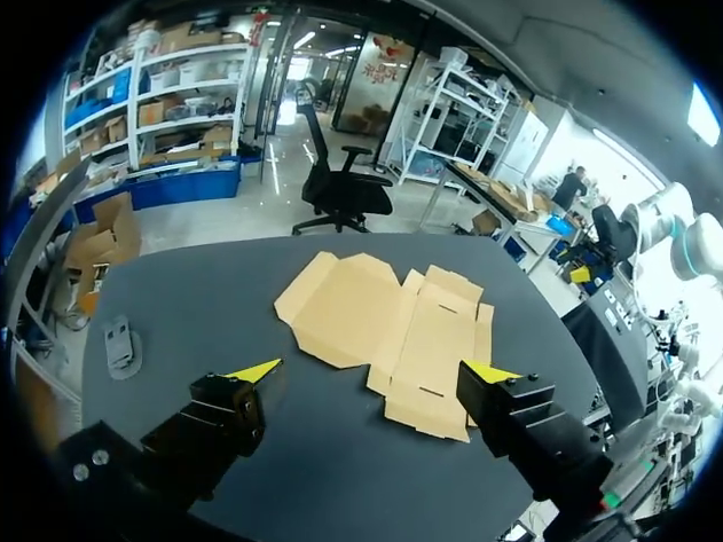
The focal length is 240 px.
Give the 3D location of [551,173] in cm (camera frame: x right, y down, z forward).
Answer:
(360.6, -193.1, 326.1)

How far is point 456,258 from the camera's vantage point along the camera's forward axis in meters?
0.64

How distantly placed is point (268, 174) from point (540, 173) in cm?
434.6

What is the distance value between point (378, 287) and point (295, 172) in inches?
95.19

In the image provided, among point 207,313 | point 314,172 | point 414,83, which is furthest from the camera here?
point 414,83

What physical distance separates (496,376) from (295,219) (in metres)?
1.90

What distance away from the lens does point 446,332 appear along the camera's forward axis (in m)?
0.43

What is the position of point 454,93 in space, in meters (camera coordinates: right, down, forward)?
(1.052, -2.100, 2.095)

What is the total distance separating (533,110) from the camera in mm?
2378

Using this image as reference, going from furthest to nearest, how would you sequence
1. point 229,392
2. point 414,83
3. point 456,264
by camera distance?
point 414,83, point 456,264, point 229,392

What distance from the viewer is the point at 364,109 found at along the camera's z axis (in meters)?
3.73

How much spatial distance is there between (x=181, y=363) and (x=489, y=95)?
366.1 cm

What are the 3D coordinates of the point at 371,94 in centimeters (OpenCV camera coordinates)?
(15.1, -322.5, 352.5)

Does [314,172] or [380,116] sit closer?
[314,172]

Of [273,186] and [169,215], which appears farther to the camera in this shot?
[273,186]

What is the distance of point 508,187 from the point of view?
1.53m

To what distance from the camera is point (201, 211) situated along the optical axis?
1619 mm

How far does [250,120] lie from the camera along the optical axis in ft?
7.05

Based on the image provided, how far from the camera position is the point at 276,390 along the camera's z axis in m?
0.09

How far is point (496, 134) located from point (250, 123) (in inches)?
130.28

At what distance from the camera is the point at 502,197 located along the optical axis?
4.125 feet

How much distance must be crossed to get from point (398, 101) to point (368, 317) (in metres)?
3.13

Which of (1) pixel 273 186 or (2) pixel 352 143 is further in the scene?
(2) pixel 352 143
